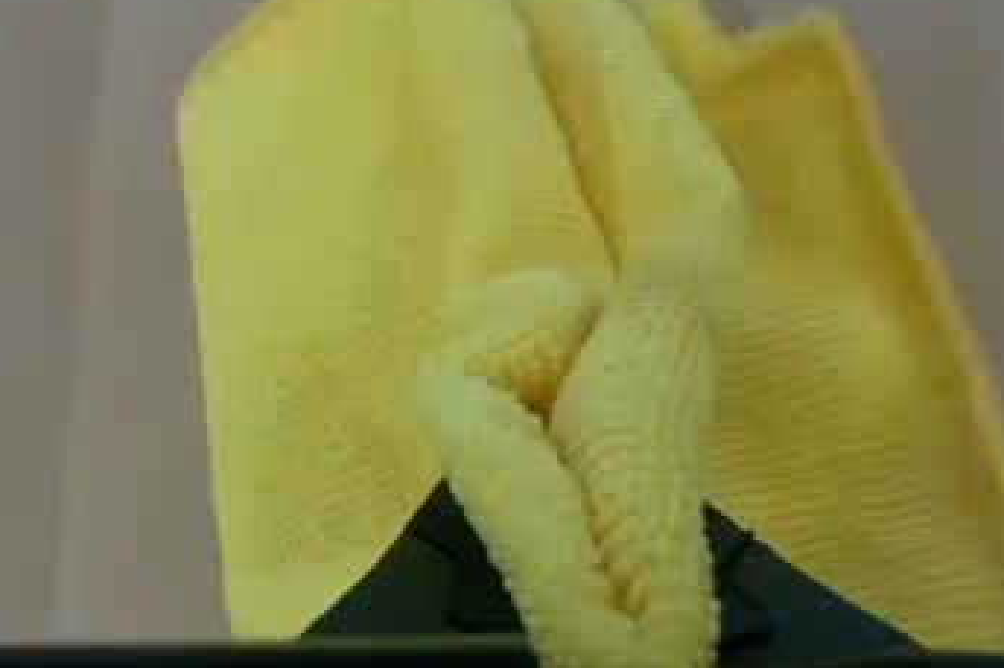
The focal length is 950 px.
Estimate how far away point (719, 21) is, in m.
0.186
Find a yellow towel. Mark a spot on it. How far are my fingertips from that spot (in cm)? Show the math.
Where the fingertips would meet: pixel (560, 468), depth ≈ 11.0 cm
Yellow towel: pixel (570, 284), depth ≈ 11.1 cm
Forward = object depth - fingertip depth = 11.1 - 11.0 = 0.1 cm
Right of the fingertips ≈ 0.1 cm
Down from the fingertips ≈ -2.1 cm
Distance = √(forward² + right² + down²) = √(0.1² + 0.1² + (-2.1)²) = 2.1 cm
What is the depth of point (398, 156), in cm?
16.3
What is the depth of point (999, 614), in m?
0.125
